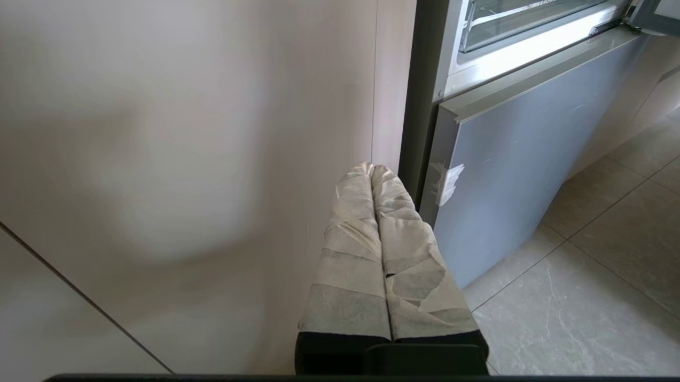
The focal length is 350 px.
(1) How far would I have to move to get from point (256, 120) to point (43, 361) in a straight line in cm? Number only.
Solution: 42
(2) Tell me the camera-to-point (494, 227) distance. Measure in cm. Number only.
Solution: 94
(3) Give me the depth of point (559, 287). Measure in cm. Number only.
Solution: 120
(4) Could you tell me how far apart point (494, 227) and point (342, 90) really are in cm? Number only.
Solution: 66
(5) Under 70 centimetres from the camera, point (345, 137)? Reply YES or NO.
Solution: YES
